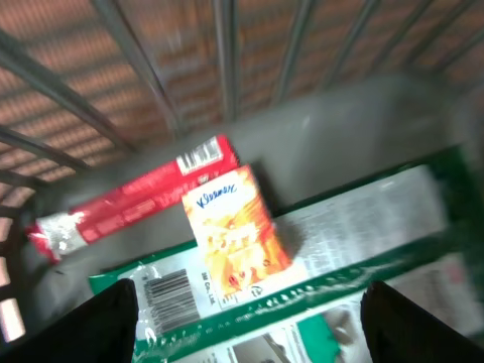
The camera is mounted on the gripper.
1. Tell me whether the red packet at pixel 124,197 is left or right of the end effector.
left
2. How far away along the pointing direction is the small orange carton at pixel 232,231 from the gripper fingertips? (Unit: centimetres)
10.0
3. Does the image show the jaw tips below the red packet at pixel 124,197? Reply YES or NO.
YES
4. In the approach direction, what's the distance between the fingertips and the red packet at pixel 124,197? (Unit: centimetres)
13.3
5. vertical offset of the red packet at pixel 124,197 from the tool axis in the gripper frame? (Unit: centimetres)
down: 4.0
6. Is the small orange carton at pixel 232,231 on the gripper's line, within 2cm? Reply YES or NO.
NO
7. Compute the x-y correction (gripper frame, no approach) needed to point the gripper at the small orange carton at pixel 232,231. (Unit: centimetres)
left: 0.9 / down: 4.5
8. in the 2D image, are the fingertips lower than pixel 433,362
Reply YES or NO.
NO
